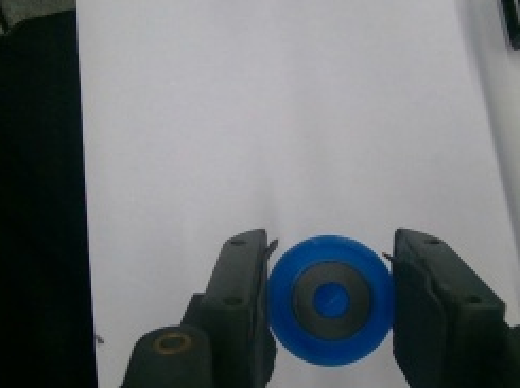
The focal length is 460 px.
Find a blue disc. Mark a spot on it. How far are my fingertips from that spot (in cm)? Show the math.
Where the fingertips would meet: pixel (326, 264), depth ≈ 11.2 cm
Blue disc: pixel (330, 278), depth ≈ 8.9 cm
Forward = object depth − fingertip depth = 8.9 − 11.2 = -2.3 cm
Right of the fingertips ≈ -0.1 cm
Down from the fingertips ≈ 0.2 cm
Distance = √(forward² + right² + down²) = √((-2.3)² + (-0.1)² + 0.2²) = 2.3 cm
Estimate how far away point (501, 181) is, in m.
0.17
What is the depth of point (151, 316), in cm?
15.6
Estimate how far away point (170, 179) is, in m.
0.16
